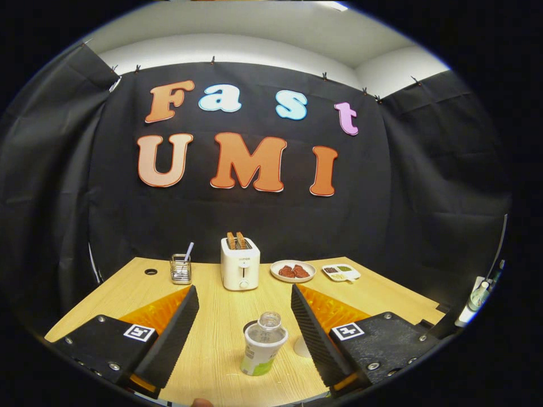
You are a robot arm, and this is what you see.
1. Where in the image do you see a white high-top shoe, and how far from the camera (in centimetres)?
I can't spot any white high-top shoe.
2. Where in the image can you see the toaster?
(240, 264)
